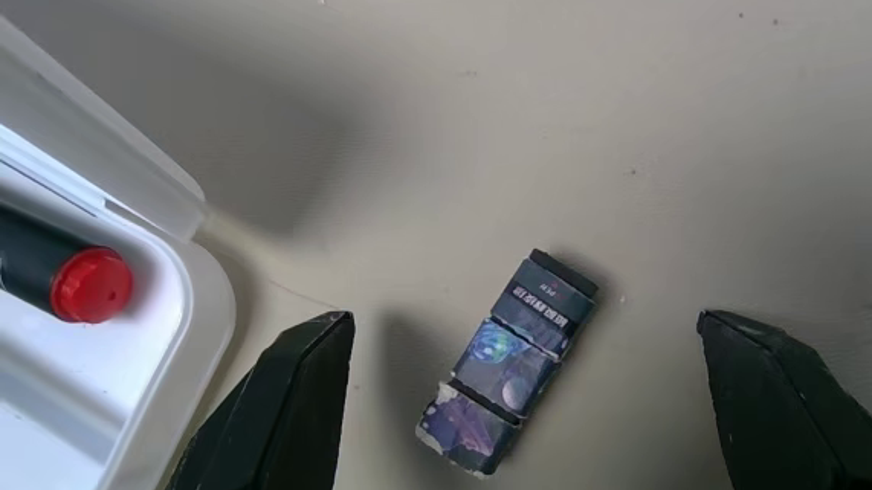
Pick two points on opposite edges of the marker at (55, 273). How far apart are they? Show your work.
Real size: about 1.7 cm
Endpoints: (41, 309), (71, 236)
Size in the image = sqrt((71 - 41)^2 + (309 - 236)^2) = 79 px
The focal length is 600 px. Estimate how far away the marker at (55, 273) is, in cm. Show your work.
Distance = focal length * real size / size in the image = 600 * 1.7 / 79 = 12.9 cm
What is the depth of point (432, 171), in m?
0.133
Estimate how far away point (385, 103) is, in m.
0.138
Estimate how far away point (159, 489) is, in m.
0.139
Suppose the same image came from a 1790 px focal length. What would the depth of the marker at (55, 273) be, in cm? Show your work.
Distance = focal length * real size / size in the image = 1790 * 1.7 / 79 = 38.5 cm
